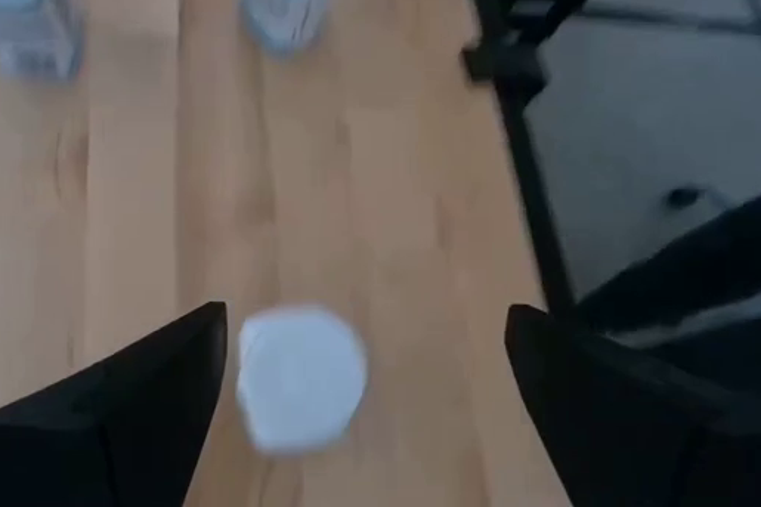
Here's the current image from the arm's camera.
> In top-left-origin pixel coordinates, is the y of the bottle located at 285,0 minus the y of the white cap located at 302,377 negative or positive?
Negative
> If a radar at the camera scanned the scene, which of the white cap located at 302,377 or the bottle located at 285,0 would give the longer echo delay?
The bottle
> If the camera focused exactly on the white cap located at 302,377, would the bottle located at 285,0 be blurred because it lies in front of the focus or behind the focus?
Behind the focus
